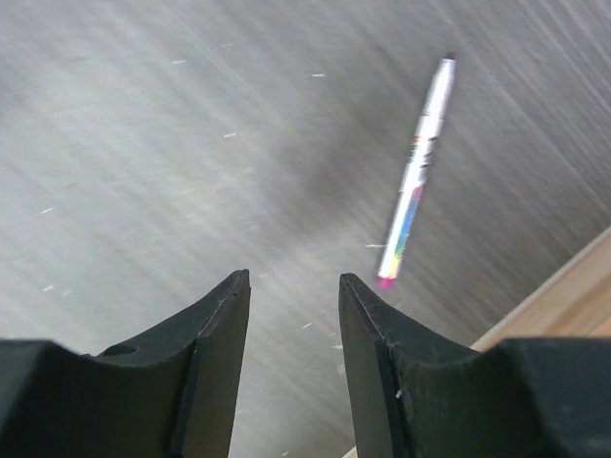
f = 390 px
Query: How far is the uncapped pen at (417, 181) from where the picture was taken?
Result: 21.9 cm.
Query: how much further back is pixel (447, 147) compared to pixel (571, 351)
Result: 18.1 cm.
Query: In the actual world, the uncapped pen at (417, 181) is how far from pixel (571, 351)?
Result: 19.3 cm.
Query: If I'm looking through this camera, how far away is pixel (604, 108)?
Result: 20.9 cm.
Query: Checking: how far is pixel (27, 70) from my camera right now?
Result: 20.4 cm.
Query: I need to know if pixel (34, 123) is closer than 30 cm to the camera.
Result: Yes.
